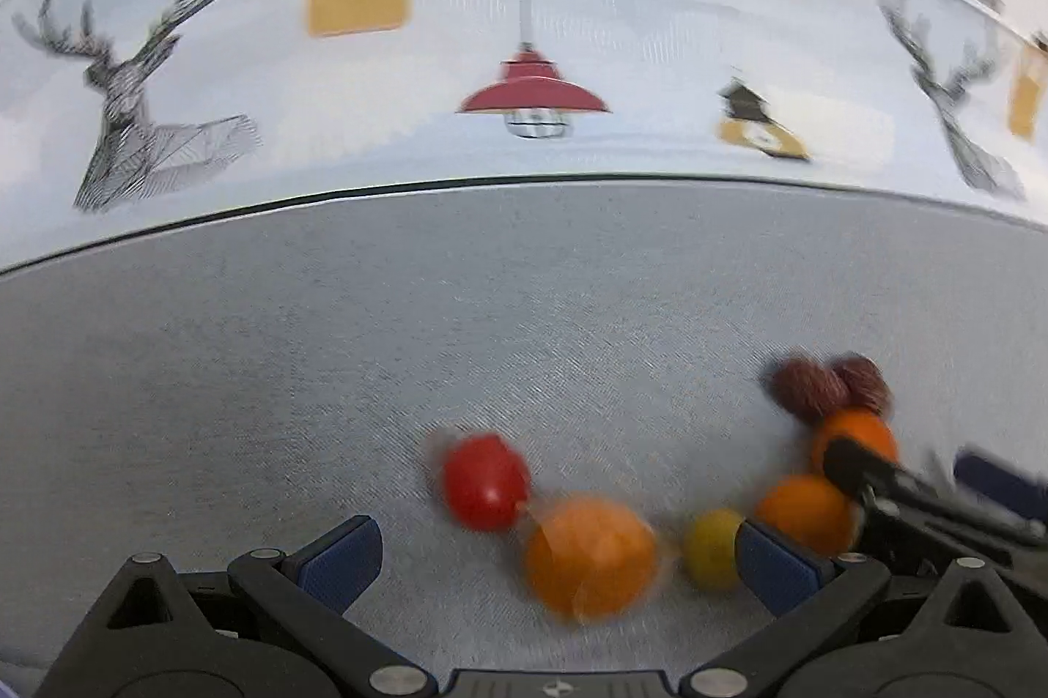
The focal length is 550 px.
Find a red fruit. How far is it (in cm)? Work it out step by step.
Pixel: (486, 474)
Endpoints: (485, 434), (485, 530)
Size in pixels = 530 - 434 = 96 px
Physical size ≈ 3.0 cm
Depth = focal length * physical size / size in pixels = 550 * 3.0 / 96 = 17.2 cm
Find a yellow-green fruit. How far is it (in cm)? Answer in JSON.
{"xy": [710, 540], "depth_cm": 17.1}
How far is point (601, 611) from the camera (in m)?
0.147
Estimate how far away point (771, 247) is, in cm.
25.2
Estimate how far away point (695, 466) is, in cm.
19.6
